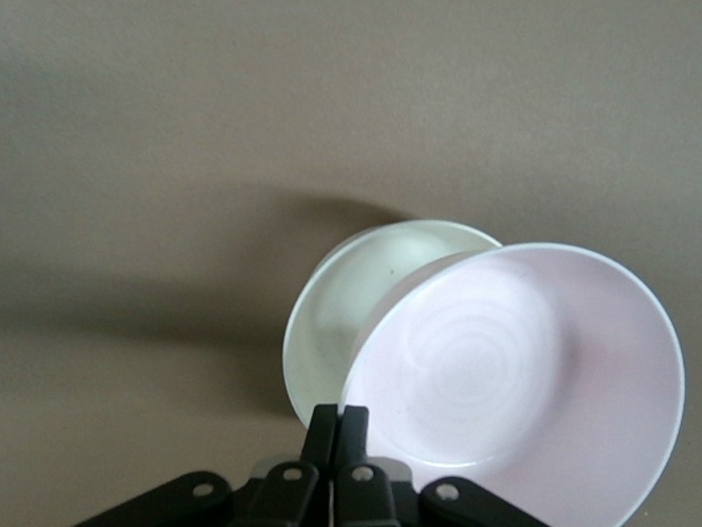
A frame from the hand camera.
- What distance separates the pink bowl seen at <527, 383> from the camera? A rough figure will do.
- From where the picture was taken, the pink bowl seen at <527, 383> is about 20 centimeters away.
- What's the depth of the spot at <241, 425> in this frame? A rough figure will do.
- The spot at <241, 425> sits 26 centimeters from the camera.
- Estimate depth: the white bowl seen at <362, 297>. A rough figure will do.
- The distance between the lens and the white bowl seen at <362, 297> is 23 centimeters.
- the camera and the spot at <615, 371> more than 35 centimeters apart?
- no
- Tell me: the spot at <300, 310> or the spot at <625, 321>, which is nearer the camera?
- Between the spot at <300, 310> and the spot at <625, 321>, the one more in the foreground is the spot at <625, 321>.
